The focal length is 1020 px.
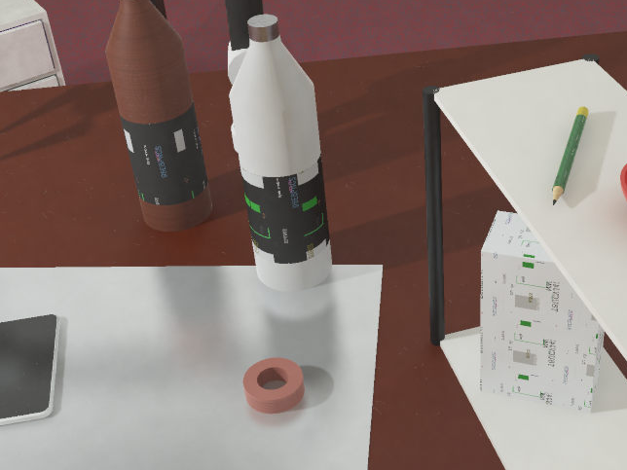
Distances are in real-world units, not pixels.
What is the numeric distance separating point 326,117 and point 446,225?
31.6cm

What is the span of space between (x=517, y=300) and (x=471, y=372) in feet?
0.443

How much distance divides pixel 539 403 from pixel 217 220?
490mm

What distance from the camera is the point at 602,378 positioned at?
999 mm

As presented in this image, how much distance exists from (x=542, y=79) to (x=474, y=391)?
0.312m

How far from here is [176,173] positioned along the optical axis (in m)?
1.227

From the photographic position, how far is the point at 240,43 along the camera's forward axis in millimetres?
1308

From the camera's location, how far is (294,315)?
1.124m

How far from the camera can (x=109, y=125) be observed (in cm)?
150.6

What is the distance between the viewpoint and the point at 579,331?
2.984 feet

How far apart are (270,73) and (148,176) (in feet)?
0.919

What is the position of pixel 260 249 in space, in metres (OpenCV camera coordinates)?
(-0.059, 0.016, 1.141)

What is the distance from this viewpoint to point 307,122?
3.433ft

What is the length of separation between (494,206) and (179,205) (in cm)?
38.6

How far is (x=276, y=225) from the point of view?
110.4 cm

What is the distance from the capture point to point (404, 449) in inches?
37.72

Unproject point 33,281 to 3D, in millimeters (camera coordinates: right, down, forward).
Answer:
(-331, 55, 1217)

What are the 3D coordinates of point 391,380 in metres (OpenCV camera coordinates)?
(0.079, 0.147, 1.031)
